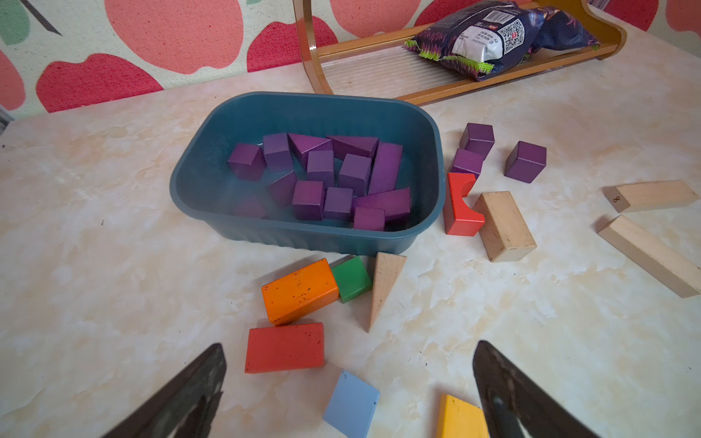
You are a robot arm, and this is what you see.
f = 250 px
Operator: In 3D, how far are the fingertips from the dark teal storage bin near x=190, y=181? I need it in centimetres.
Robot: 22.0 cm.
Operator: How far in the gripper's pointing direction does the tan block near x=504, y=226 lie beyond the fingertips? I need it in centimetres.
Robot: 13.5 cm.
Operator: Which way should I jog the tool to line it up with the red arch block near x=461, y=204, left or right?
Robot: Right.
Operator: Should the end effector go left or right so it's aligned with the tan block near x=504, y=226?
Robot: Right.
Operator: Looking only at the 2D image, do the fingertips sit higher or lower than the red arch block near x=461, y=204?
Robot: Lower.
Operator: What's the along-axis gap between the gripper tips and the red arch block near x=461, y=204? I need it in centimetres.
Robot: 15.8 cm.
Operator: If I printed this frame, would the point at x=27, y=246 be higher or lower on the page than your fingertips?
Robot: Higher.
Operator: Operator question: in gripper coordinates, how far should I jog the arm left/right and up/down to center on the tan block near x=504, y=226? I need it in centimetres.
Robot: Right 14.7 cm, then down 2.4 cm.
